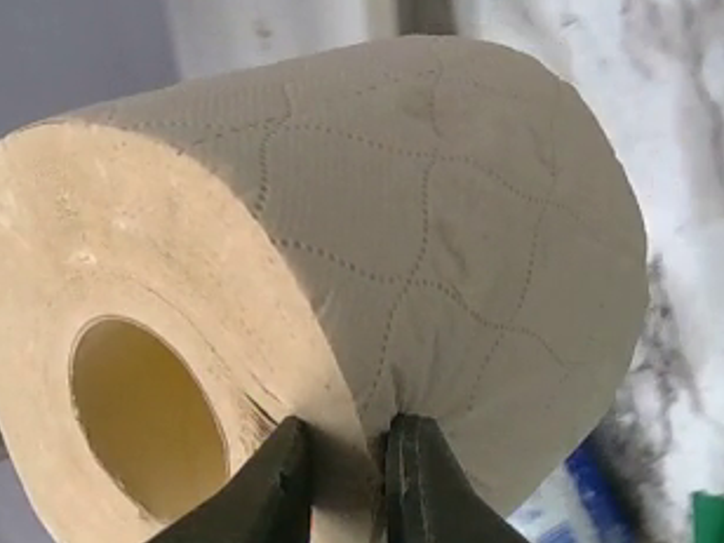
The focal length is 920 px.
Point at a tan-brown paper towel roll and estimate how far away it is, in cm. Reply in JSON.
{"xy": [351, 238], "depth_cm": 13.7}
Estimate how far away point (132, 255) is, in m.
0.150
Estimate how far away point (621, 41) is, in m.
0.361
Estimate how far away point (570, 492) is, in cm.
42.1
